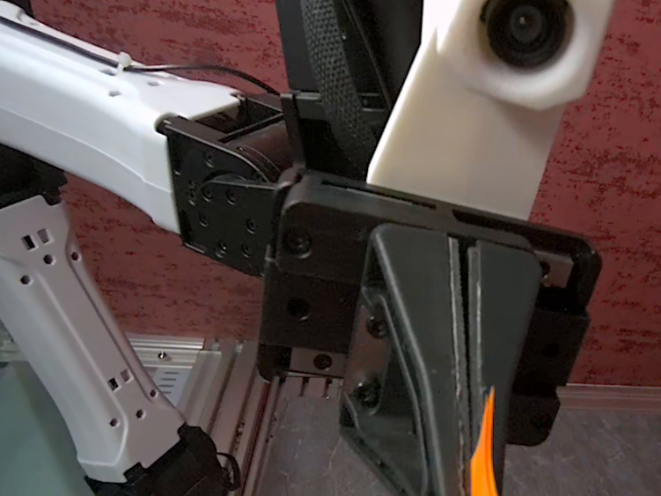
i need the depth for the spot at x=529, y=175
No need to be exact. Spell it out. Seventeen centimetres
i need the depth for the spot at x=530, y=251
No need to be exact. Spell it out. Sixteen centimetres
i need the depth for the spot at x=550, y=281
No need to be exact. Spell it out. Eighteen centimetres
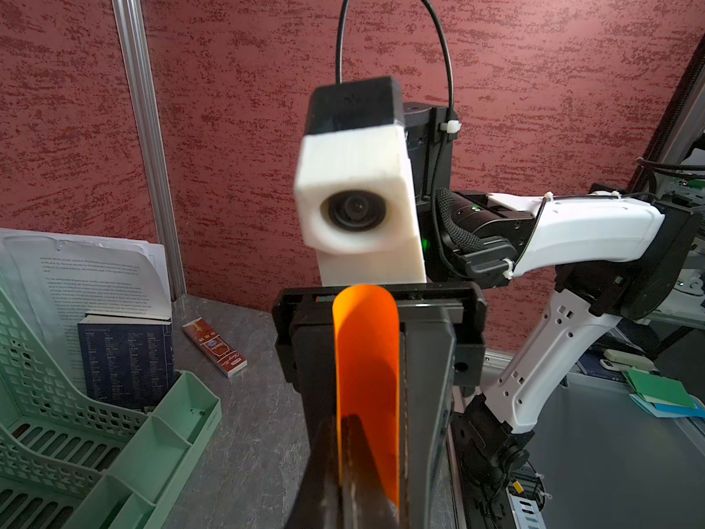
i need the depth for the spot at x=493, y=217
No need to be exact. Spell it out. Twenty-four centimetres
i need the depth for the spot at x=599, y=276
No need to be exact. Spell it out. Thirty-six centimetres
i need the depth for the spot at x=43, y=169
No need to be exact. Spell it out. Forty-seven centimetres
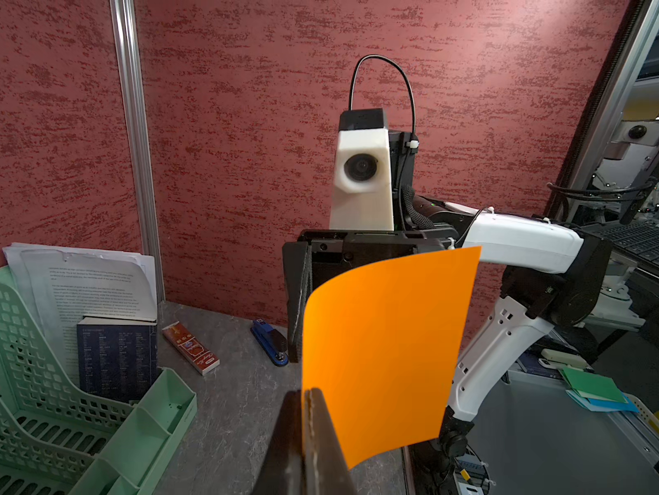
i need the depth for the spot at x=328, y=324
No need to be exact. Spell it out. Ten centimetres
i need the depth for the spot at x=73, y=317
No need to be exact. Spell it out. Forty-eight centimetres
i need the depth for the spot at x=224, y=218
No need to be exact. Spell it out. Seventy-five centimetres
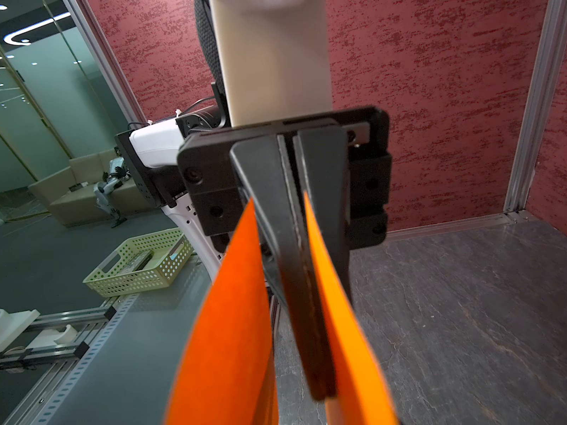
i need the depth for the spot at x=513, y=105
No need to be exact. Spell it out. Fifty-six centimetres
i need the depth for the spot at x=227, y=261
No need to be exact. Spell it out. Six centimetres
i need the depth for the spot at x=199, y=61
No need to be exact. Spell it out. Fifty-nine centimetres
